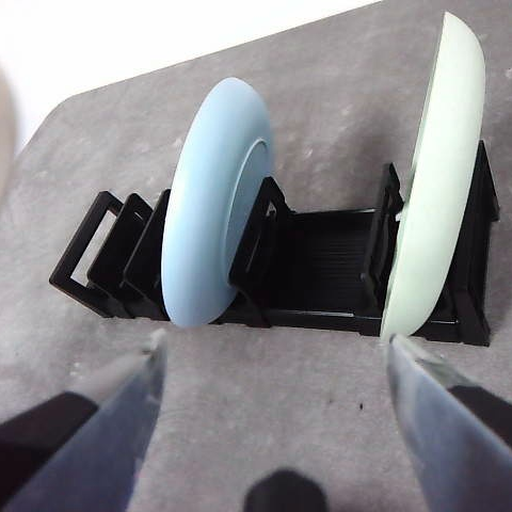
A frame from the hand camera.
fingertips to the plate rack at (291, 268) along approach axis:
29.3 cm
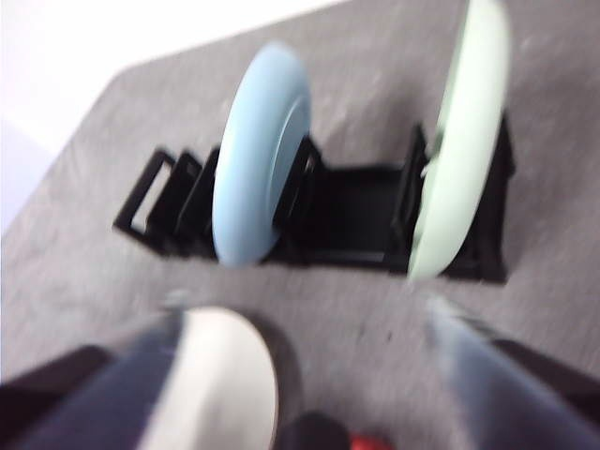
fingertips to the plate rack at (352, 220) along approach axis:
27.7 cm
